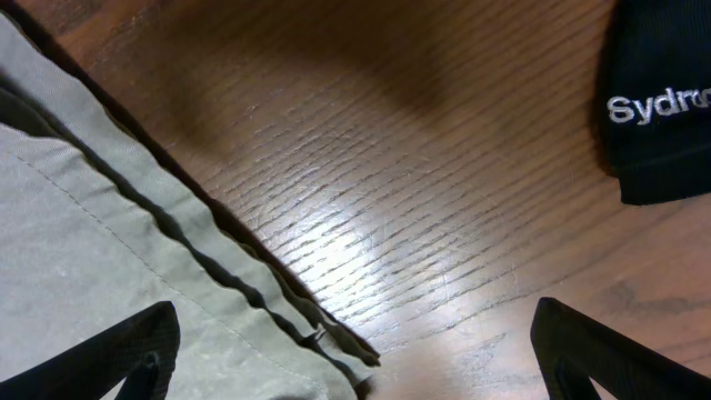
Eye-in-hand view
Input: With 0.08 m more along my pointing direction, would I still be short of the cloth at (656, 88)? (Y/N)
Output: N.
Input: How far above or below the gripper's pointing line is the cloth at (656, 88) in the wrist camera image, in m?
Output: In the eye-in-hand camera, the up/down gap between the gripper's aim and the cloth at (656, 88) is 0.055 m up.
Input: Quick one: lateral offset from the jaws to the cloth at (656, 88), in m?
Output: The left-right offset of the cloth at (656, 88) with respect to the end effector is 0.103 m to the right.
